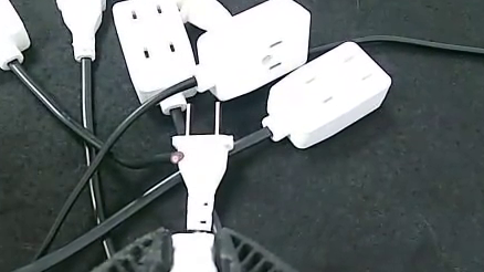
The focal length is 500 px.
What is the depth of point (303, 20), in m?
0.220
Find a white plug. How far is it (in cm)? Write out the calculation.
Position in the image: (334, 91)
Edges: (269, 129), (377, 65)
Apparent size = √((377 − 269)² + (129 − 65)²) = 126 px
Actual size ≈ 5.4 cm
Depth = focal length × actual size / apparent size = 500 × 5.4 / 126 = 21.4 cm
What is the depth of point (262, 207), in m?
0.212
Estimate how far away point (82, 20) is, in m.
0.242
